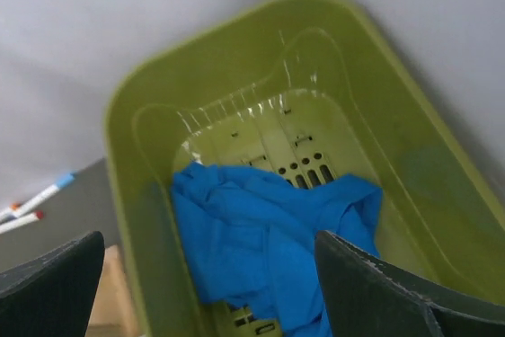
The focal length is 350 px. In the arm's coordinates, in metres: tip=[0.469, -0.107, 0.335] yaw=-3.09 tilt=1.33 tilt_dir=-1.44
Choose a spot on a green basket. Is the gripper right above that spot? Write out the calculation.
Green basket: pixel (135, 196)
Going straight down, the gripper lands at: (279, 305)
Offset right in the image: about -0.127 m
Offset up in the image: about 0.101 m
Image right, in the arm's axes = (cos(yaw), sin(yaw)) = (cos(-3.09), sin(-3.09)) = (-0.999, -0.052)
Image up, in the arm's axes = (-sin(yaw), cos(yaw)) = (0.052, -0.999)
Move = offset right * image right + offset up * image up = -0.127 * (-0.999, -0.052) + 0.101 * (0.052, -0.999) = (0.132, -0.094) m
New position = tip + move = (0.469, -0.107) + (0.132, -0.094) = (0.601, -0.201) m
Distance to move = sqrt(0.132^2 + (-0.094)^2) = 0.162 m
Lined up (within 0.02 m)? 0.162 >= 0.02, so no
